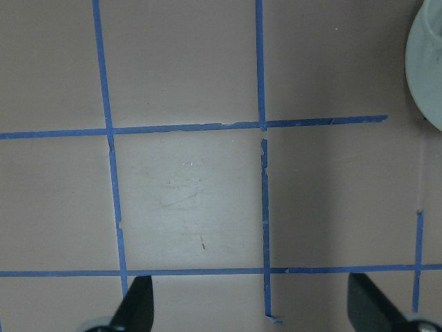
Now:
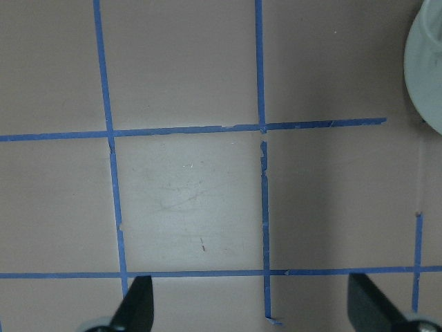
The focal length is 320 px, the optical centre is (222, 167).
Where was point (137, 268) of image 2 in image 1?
[136, 266]
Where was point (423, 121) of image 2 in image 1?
[424, 119]
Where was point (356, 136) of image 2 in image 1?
[357, 134]
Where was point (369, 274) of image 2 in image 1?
[369, 272]
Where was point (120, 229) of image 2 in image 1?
[120, 227]
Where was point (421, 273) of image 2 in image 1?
[422, 271]
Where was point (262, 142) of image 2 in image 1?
[263, 140]
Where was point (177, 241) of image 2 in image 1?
[176, 239]
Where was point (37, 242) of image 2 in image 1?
[36, 240]
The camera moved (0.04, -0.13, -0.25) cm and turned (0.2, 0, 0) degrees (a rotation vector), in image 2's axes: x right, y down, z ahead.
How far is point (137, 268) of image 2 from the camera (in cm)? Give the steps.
Same point in image 1: (136, 266)
Lens distortion: small
With the camera's turn undone = (136, 266) rotated by (-0.2, 0, 0) degrees = (136, 267)
Disparity in x = 136 − 137 = -1 px, too small to triangulate
Estimated depth ≈ 53.5 cm
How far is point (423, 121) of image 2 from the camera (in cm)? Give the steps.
Same point in image 1: (424, 119)
Lens distortion: small
With the camera's turn undone = (424, 119) rotated by (-0.2, 0, 0) degrees = (424, 120)
Disparity in x = 424 − 423 = 1 px, too small to triangulate
Estimated depth ≈ 47.1 cm
